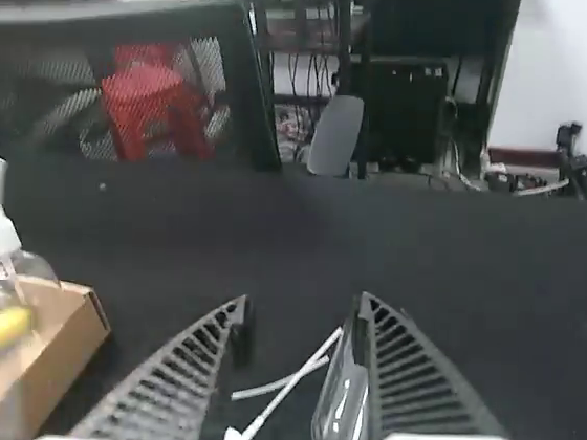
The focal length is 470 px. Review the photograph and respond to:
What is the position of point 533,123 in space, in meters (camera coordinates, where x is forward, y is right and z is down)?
(1.589, 0.794, -0.322)

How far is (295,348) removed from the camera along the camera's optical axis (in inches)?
14.46

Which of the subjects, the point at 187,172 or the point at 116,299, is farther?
the point at 187,172

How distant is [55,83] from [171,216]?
193 mm

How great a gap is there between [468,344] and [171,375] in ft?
1.008

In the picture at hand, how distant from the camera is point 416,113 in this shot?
1561mm

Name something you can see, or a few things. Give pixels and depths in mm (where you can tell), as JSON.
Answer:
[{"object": "plain white wall", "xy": [566, 50], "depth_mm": 1391}, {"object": "black box", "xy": [414, 103], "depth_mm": 1536}, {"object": "red stool", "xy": [151, 103]}]

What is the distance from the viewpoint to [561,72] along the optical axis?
1.440 meters

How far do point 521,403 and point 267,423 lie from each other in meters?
0.171

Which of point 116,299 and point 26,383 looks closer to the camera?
point 26,383

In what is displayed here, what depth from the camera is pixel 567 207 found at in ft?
1.504

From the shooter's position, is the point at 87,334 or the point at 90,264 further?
the point at 90,264

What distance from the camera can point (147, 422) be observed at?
8.8 centimetres

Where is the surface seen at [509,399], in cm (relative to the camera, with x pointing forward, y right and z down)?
(32.2, 14.6, 12.2)

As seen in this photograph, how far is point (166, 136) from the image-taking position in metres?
0.568

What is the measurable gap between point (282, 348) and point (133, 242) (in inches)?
8.04

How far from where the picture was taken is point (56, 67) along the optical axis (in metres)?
0.497

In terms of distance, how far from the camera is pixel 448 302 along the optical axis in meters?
0.387
